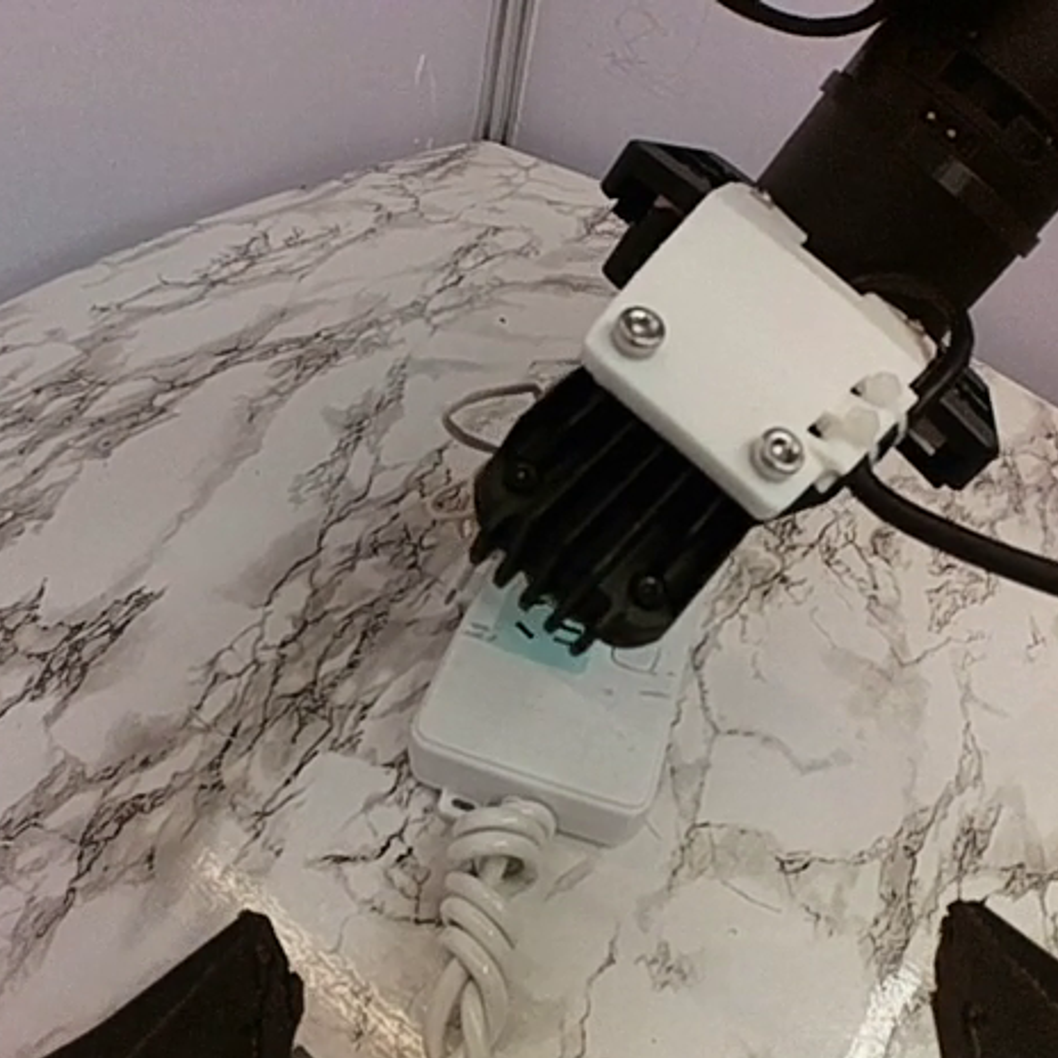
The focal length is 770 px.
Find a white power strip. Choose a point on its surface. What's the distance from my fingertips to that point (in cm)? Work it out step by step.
Where the fingertips would meet: at (612, 964), depth ≈ 9.3 cm
White power strip: at (532, 719), depth ≈ 23.7 cm
Ahead = object depth - fingertip depth = 23.7 - 9.3 = 14.4 cm
Right of the fingertips ≈ -2.4 cm
Down from the fingertips ≈ -0.4 cm
Total distance = √(ahead² + right² + down²) = √(14.4² + (-2.4)² + (-0.4)²) = 14.6 cm
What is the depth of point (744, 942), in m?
0.23
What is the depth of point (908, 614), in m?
0.35
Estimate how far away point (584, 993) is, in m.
0.21
